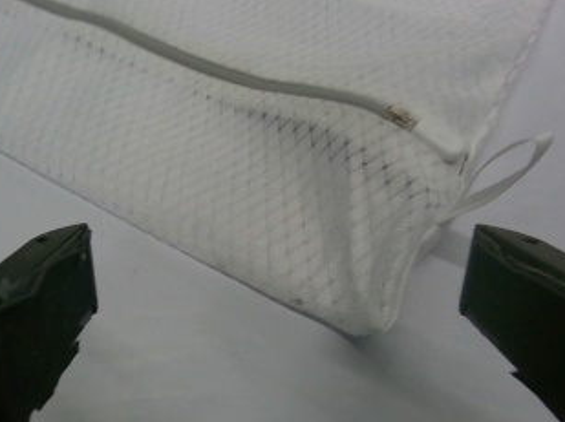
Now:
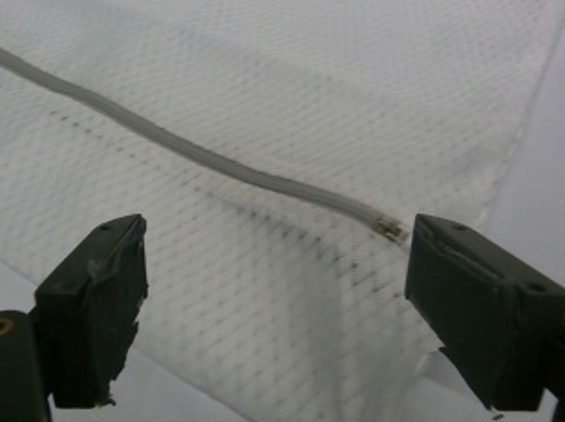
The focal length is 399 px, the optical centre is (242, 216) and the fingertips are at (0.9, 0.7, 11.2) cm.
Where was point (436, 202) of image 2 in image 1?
[446, 98]
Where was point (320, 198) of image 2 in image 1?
[330, 95]
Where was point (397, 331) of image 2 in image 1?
[406, 198]
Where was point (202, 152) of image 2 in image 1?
[212, 66]
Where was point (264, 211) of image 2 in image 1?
[274, 110]
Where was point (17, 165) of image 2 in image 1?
[34, 78]
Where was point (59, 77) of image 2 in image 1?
[73, 6]
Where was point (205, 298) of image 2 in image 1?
[217, 186]
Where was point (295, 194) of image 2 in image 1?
[304, 94]
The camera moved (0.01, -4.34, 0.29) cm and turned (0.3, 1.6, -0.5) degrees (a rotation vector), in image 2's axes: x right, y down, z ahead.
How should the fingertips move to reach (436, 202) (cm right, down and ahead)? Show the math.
Same point in image 1: (446, 98)
Lens distortion: small
With the camera's turn undone = (446, 98) rotated by (-0.3, -1.6, 0.5) degrees = (433, 104)
Shift in y = 104 - 202 = -98 px
Pixels from centre = 104 - 216 = -112 px
Depth = (focal length * move down - pixels from centre * move ahead) / shift = (399 * (-4.34) - (-112) * 0.29) / (-98) = (-1731.66 - (-32.48)) / (-98) = -1699.18 / (-98) = 17.3 cm
Right of the camera = (x - centre x) * depth / focal length = (436 - 242) * 17.3 / 399 = 8.4 cm
Down from the camera = (y - centre y) * depth / focal length = (202 - 216) * 17.3 / 399 = -0.6 cm
Offset = (right, down, depth) - fingertips = (8.4, -0.6, 17.3) - (0.9, 0.7, 11.2) = (7.5, -1.3, 6.1) cm
Between the fingers? no
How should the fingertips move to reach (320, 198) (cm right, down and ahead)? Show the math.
Same point in image 1: (330, 95)
Lens distortion: small
With the camera's turn undone = (330, 95) rotated by (-0.3, -1.6, 0.5) degrees = (319, 99)
Shift in y = 99 - 198 = -99 px
Pixels from centre = 99 - 216 = -117 px
Depth = (focal length * move down - pixels from centre * move ahead) / shift = (399 * (-4.34) - (-117) * 0.29) / (-99) = (-1731.66 - (-33.93)) / (-99) = -1697.73 / (-99) = 17.1 cm
Right of the camera = (x - centre x) * depth / focal length = (320 - 242) * 17.1 / 399 = 3.3 cm
Down from the camera = (y - centre y) * depth / focal length = (198 - 216) * 17.1 / 399 = -0.8 cm
Offset = (right, down, depth) - fingertips = (3.3, -0.8, 17.1) - (0.9, 0.7, 11.2) = (2.4, -1.5, 5.9) cm
Between the fingers? no
